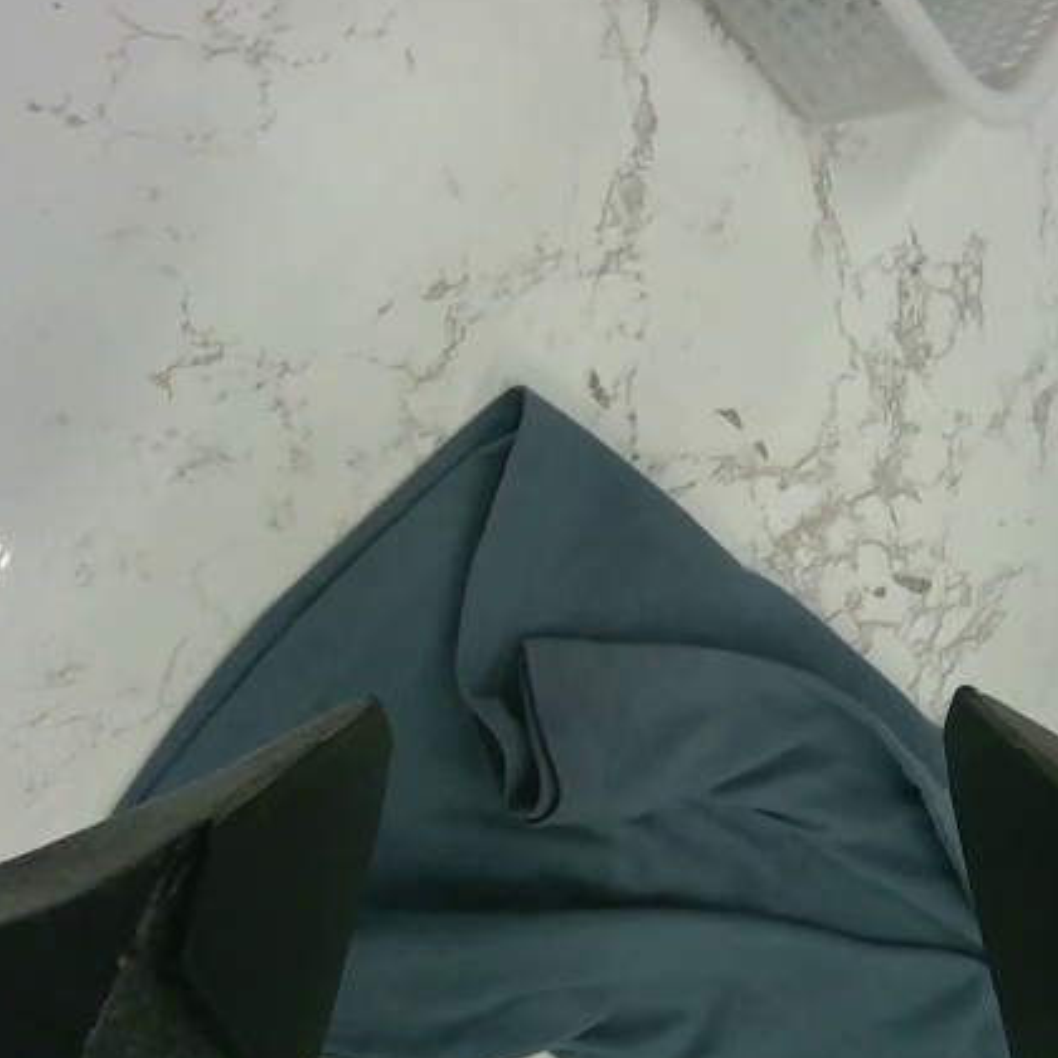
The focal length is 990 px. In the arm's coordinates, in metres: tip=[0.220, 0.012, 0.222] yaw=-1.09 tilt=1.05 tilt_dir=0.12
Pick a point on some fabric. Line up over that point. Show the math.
Fabric: pixel (668, 865)
Going straight down, the gripper lands at: (338, 685)
Offset right in the picture: about 0.128 m
Offset up in the picture: about -0.075 m
Picture right, in the arm's axes = (cos(yaw), sin(yaw)) = (cos(-1.09), sin(-1.09)) = (0.462, -0.887)
Picture up, in the arm's axes = (-sin(yaw), cos(yaw)) = (0.887, 0.462)
Move = offset right * picture right + offset up * picture up = 0.128 * (0.462, -0.887) + (-0.075) * (0.887, 0.462) = (-0.007, -0.148) m
New position = tip + move = (0.220, 0.012) + (-0.007, -0.148) = (0.213, -0.136) m
Distance to move = sqrt((-0.007)^2 + (-0.148)^2) = 0.148 m
Lined up to begin with (within 0.02 m)? 0.148 >= 0.02, so no
